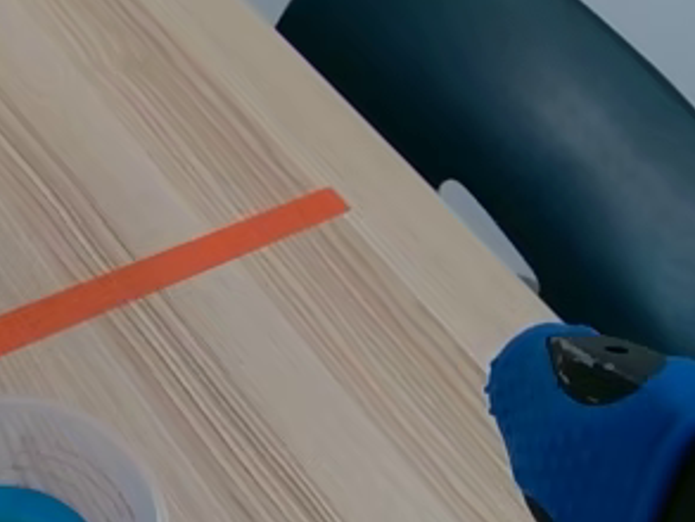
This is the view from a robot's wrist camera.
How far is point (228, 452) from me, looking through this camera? 42.1 centimeters
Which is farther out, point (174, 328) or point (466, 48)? point (466, 48)
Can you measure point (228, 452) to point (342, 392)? 7.3 centimeters
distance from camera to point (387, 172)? 58.7 centimeters
